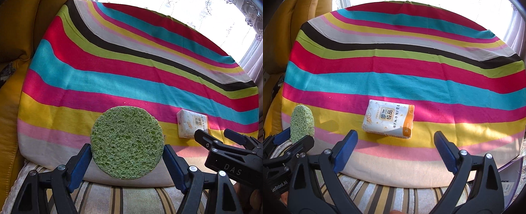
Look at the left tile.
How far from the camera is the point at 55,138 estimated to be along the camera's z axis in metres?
0.141

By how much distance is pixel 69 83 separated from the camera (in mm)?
206

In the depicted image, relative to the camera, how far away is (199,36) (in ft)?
1.418

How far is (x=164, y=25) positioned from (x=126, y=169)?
57.3 cm

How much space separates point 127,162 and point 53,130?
133 millimetres

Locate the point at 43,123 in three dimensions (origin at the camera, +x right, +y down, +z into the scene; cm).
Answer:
(-15.0, 2.6, 14.6)

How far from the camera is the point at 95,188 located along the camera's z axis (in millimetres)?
114

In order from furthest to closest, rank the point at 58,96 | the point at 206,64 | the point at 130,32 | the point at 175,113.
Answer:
the point at 206,64
the point at 130,32
the point at 175,113
the point at 58,96

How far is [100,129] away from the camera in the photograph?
0.108 m

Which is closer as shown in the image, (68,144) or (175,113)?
(68,144)

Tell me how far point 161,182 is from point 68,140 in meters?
0.158

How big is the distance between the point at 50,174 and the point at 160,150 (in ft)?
0.336

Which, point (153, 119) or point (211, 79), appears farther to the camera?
point (211, 79)

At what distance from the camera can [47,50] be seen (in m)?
0.153

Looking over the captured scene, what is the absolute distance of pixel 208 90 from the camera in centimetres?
32.3

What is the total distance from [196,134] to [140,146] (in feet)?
0.316

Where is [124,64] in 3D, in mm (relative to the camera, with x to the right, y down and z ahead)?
(-17, -111, 279)

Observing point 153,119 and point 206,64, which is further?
point 206,64

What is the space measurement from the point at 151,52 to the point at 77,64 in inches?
9.85

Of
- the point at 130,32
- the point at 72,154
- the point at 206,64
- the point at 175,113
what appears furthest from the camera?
the point at 206,64

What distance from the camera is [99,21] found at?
315mm

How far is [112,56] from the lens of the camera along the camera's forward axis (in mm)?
290

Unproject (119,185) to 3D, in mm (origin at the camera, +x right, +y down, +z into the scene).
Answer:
(-17, 113, 132)
